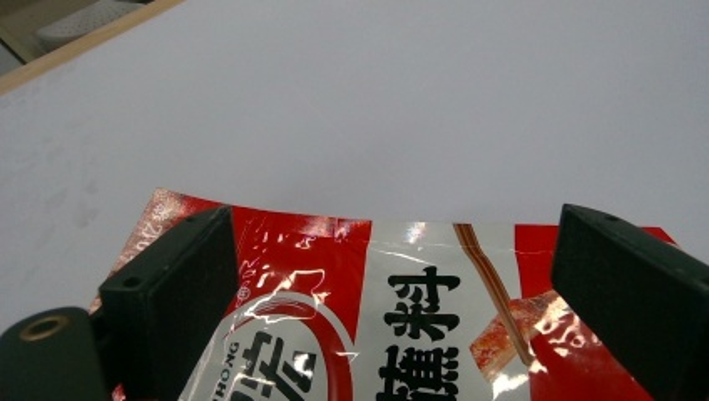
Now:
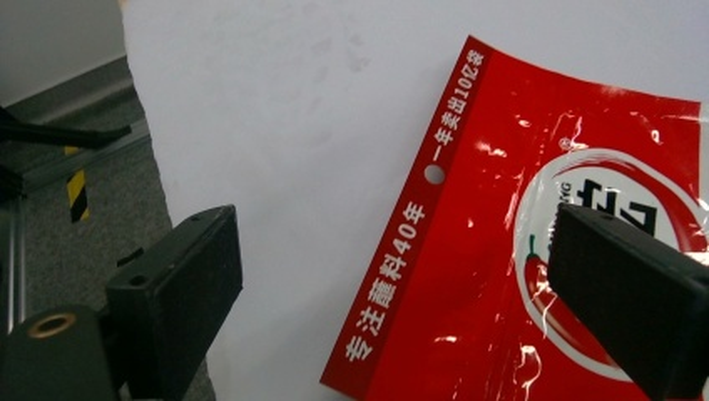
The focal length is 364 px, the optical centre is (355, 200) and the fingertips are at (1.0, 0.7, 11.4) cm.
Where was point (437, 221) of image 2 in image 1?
out of view
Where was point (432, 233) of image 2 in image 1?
out of view
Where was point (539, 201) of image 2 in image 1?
[203, 372]
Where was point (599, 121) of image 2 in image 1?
[278, 257]
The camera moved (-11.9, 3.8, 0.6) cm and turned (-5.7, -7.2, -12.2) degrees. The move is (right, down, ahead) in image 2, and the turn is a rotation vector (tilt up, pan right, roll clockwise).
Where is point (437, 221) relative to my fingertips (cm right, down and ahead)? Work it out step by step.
Match in image 1: out of view, so can't triangulate
Depth ≈ 12.7 cm
Right of the camera = (x - centre x) * depth / focal length = (437 - 355) * 12.7 / 364 = 2.9 cm
Down from the camera = (y - centre y) * depth / focal length = (221 - 200) * 12.7 / 364 = 0.7 cm
Offset = (right, down, depth) - fingertips = (2.9, 0.7, 12.7) - (1.0, 0.7, 11.4) = (1.9, 0.0, 1.3) cm
Would the fingertips close on that exact spot? maybe
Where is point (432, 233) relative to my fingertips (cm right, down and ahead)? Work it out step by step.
Match in image 1: out of view, so can't triangulate
Depth ≈ 12.5 cm
Right of the camera = (x - centre x) * depth / focal length = (432 - 355) * 12.5 / 364 = 2.6 cm
Down from the camera = (y - centre y) * depth / focal length = (233 - 200) * 12.5 / 364 = 1.1 cm
Offset = (right, down, depth) - fingertips = (2.6, 1.1, 12.5) - (1.0, 0.7, 11.4) = (1.6, 0.4, 1.1) cm
Would the fingertips close on that exact spot? maybe
